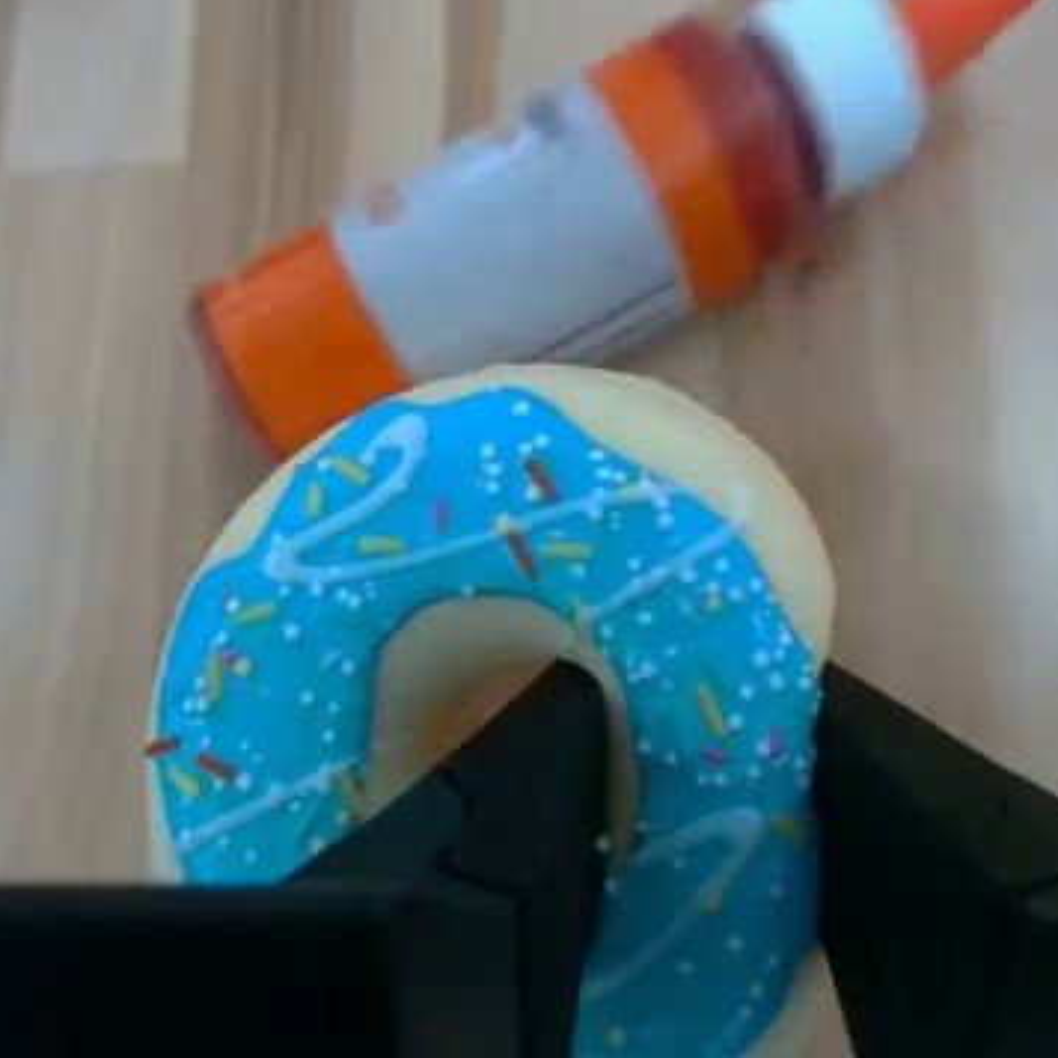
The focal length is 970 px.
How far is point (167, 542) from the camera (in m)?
0.150
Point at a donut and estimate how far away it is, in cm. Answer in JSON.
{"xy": [533, 518], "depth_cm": 8.5}
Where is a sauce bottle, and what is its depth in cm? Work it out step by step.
Location: (598, 215)
Endpoints: (575, 82), (698, 308)
Size in pixels = √((698 − 575)² + (308 − 82)²) = 257 px
Real size ≈ 3.2 cm
Depth = focal length × real size ÷ size in pixels = 970 × 3.2 ÷ 257 = 12.1 cm
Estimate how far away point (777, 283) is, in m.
0.145
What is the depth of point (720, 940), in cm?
8.3
